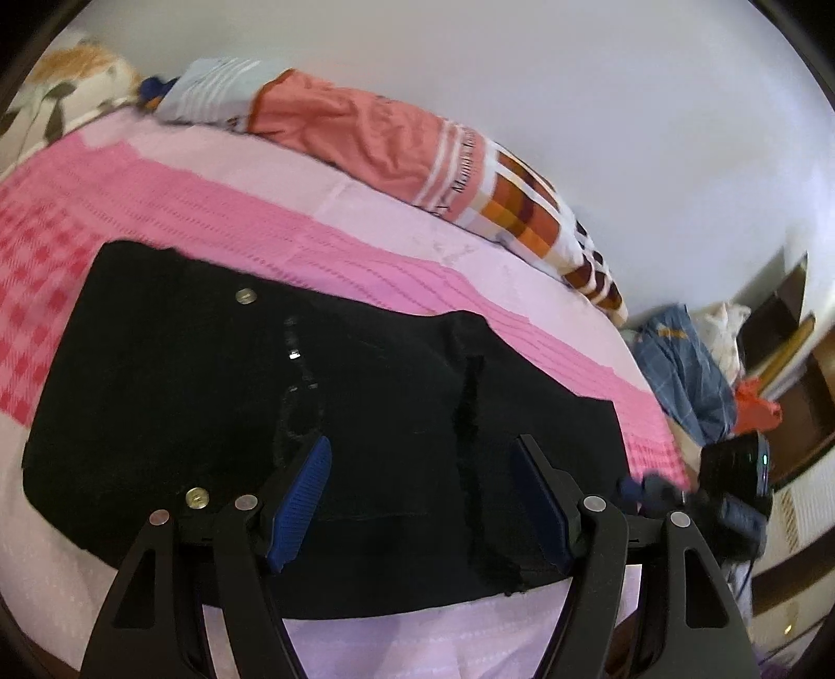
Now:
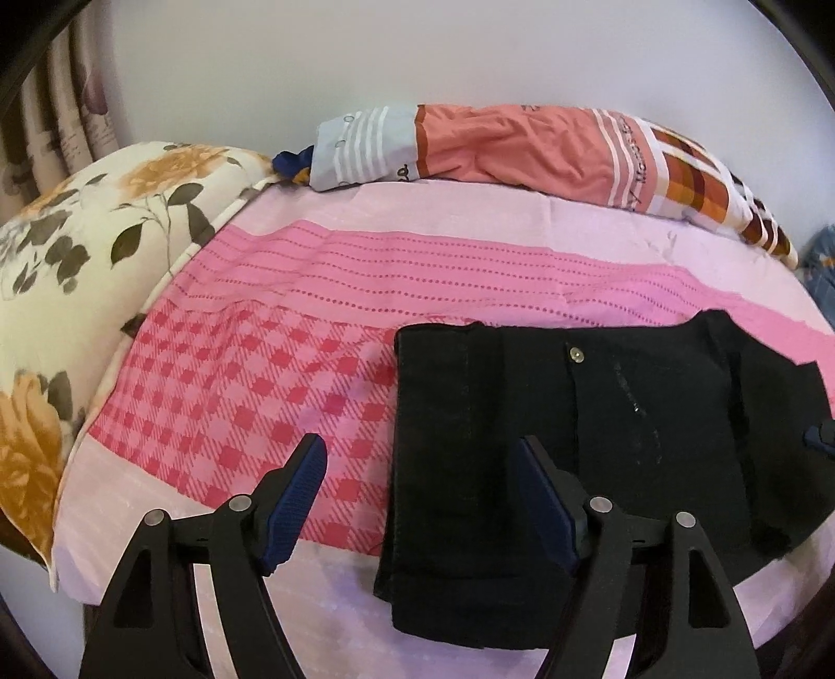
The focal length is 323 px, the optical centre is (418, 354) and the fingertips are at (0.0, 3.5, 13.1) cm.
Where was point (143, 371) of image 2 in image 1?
out of view
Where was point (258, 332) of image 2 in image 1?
[38, 228]
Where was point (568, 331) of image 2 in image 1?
[261, 281]
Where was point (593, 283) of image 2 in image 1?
[330, 252]
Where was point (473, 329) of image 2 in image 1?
[164, 254]
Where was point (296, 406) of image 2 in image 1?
[33, 294]
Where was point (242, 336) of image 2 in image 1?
[27, 228]
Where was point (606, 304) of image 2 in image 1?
[329, 272]
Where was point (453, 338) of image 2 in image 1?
[142, 257]
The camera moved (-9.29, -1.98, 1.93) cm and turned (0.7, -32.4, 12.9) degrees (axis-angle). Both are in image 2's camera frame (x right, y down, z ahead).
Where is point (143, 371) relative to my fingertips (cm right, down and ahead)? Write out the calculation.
Same point in image 1: out of view, so can't triangulate
Depth by eye: about 20.6 cm
Right of the camera: about -24.2 cm
Down from the camera: about 1.5 cm
Offset = (right, down, depth) - fingertips = (-24.2, 1.5, 20.6) - (0.0, 3.5, 13.1) = (-24.2, -2.0, 7.5) cm
Between the fingers? no
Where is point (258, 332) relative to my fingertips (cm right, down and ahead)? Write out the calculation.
Same point in image 1: (38, 228)
Lens distortion: too large to triangulate
Depth by eye: about 22.1 cm
Right of the camera: about -12.0 cm
Down from the camera: about -1.6 cm
Offset = (right, down, depth) - fingertips = (-12.0, -1.6, 22.1) - (0.0, 3.5, 13.1) = (-12.0, -5.1, 9.0) cm
Between the fingers? no
